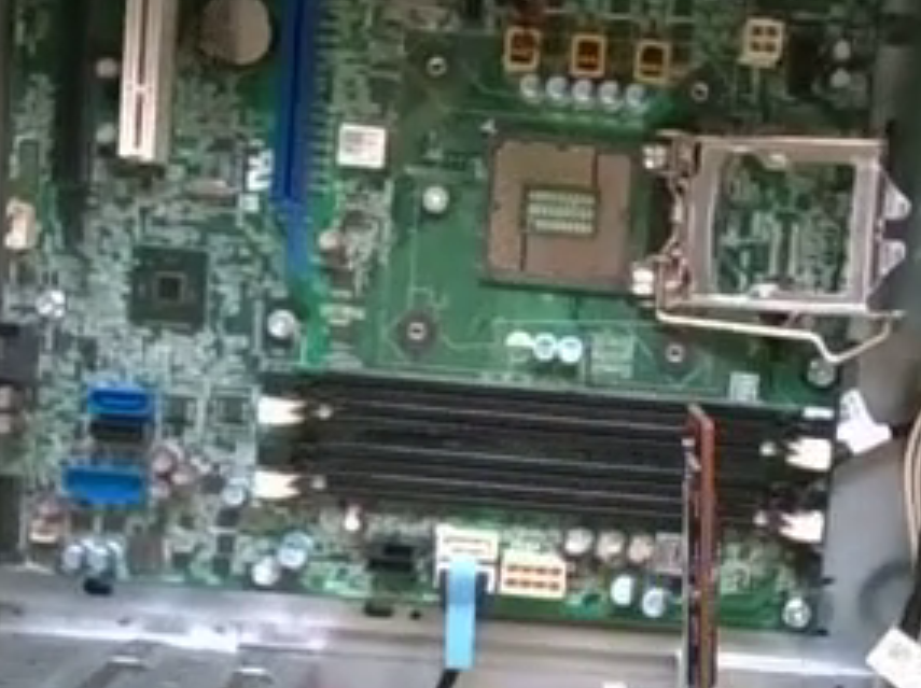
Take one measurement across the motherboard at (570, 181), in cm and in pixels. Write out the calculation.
Real size ~ 25.1 cm
Edge pixels: (10, 147), (900, 202)
Size in the image = sqrt((900 - 10)**2 + (202 - 147)**2) = 892 px
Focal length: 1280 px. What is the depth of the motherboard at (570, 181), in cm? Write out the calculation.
Depth = focal length * real size / size in the image = 1280 * 25.1 / 892 = 36.0 cm
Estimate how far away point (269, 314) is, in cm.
37.0
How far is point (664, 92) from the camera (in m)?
0.36
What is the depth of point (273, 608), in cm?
38.9
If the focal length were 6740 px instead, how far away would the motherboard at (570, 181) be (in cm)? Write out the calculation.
Depth = focal length * real size / size in the image = 6740 * 25.1 / 892 = 189.7 cm
